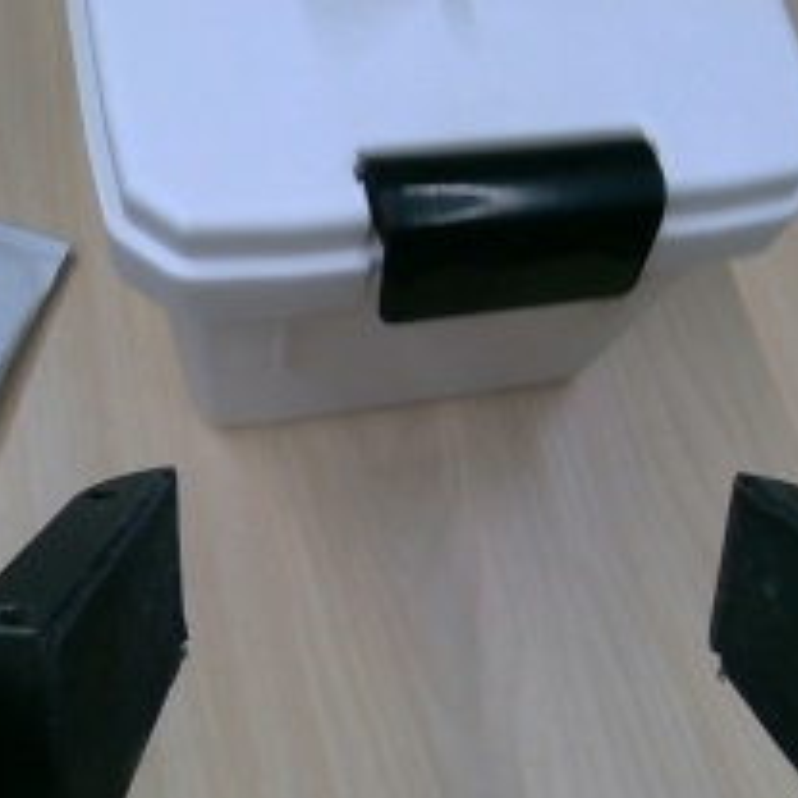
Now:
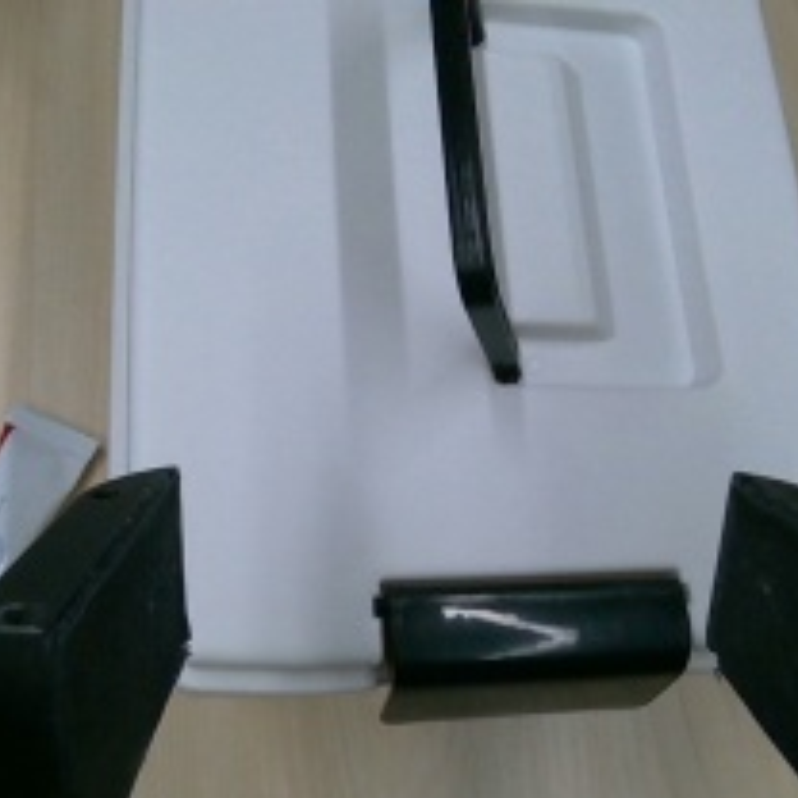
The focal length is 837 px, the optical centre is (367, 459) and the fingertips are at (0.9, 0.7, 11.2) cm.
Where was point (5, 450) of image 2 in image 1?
out of view
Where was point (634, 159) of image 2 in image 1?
out of view
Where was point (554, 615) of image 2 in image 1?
[531, 173]
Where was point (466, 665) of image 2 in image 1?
[452, 230]
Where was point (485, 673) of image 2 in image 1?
[471, 249]
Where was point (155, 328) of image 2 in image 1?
out of view
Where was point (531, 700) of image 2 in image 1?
[520, 283]
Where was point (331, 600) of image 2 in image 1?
[315, 169]
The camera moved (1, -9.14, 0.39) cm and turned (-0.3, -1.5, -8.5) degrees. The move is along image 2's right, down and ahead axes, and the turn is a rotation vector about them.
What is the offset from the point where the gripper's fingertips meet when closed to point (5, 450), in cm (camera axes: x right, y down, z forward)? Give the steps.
Same point in image 1: out of view, so can't triangulate
Depth by eye ~ 30.2 cm
Right of the camera = (x - centre x) * depth / focal length = (5 - 367) * 30.2 / 837 = -13.1 cm
Down from the camera = (y - centre y) * depth / focal length = (450 - 459) * 30.2 / 837 = -0.3 cm
From the fingertips = (right, down, depth) - fingertips = (-13.1, -0.3, 30.2) - (0.9, 0.7, 11.2) = (-14.0, -1.0, 19.0) cm
Would the fingertips close on that exact spot? no
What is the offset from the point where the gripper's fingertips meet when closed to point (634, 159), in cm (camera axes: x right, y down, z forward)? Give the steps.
Same point in image 1: out of view, so can't triangulate
Depth by eye ~ 22.5 cm
Right of the camera = (x - centre x) * depth / focal length = (634 - 367) * 22.5 / 837 = 7.2 cm
Down from the camera = (y - centre y) * depth / focal length = (159 - 459) * 22.5 / 837 = -8.1 cm
From the fingertips = (right, down, depth) - fingertips = (7.2, -8.1, 22.5) - (0.9, 0.7, 11.2) = (6.3, -8.8, 11.3) cm
Would the fingertips close on that exact spot? no
